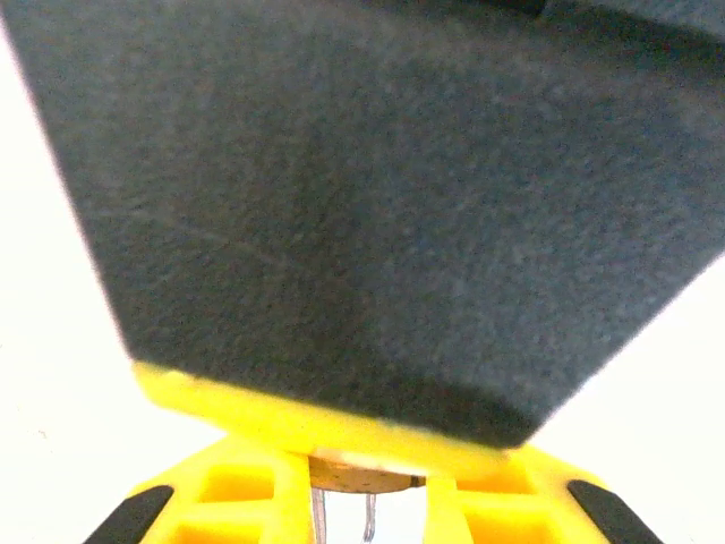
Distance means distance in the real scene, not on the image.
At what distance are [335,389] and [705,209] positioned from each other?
32mm

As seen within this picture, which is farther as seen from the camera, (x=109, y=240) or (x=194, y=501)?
(x=194, y=501)

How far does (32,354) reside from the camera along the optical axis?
0.219m

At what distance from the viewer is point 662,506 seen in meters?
0.154

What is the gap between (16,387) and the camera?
21.7 centimetres

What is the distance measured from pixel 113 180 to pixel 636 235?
3.9cm

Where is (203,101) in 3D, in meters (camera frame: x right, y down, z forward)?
(-0.011, -0.012, 0.031)

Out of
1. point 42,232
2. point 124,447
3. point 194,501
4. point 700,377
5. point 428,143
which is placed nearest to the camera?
point 428,143

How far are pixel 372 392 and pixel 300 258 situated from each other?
15mm

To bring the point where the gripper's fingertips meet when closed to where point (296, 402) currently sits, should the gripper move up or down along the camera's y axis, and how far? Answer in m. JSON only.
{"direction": "up", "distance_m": 0.022}

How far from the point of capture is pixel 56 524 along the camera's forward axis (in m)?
0.200

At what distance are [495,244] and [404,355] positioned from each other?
1.2 cm

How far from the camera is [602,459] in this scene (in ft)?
0.525

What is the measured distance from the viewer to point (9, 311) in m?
0.226

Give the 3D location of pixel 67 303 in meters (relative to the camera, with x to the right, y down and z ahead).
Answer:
(-0.148, 0.016, 0.220)

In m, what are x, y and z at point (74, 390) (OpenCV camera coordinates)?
(-0.138, 0.057, 0.211)

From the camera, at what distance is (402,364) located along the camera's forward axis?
39mm

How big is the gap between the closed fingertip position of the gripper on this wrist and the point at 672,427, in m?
0.128

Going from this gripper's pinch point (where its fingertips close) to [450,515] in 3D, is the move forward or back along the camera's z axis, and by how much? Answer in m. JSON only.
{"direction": "back", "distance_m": 0.036}

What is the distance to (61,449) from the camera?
0.206m

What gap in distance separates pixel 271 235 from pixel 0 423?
0.261 meters

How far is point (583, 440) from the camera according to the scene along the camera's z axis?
162mm

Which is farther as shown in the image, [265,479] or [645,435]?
[645,435]

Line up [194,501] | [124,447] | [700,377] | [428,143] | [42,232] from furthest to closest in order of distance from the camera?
1. [42,232]
2. [124,447]
3. [700,377]
4. [194,501]
5. [428,143]

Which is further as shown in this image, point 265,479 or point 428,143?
point 265,479

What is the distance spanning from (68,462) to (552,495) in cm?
22.5

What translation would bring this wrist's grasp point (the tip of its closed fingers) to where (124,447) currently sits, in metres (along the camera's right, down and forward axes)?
(-0.110, 0.045, 0.107)
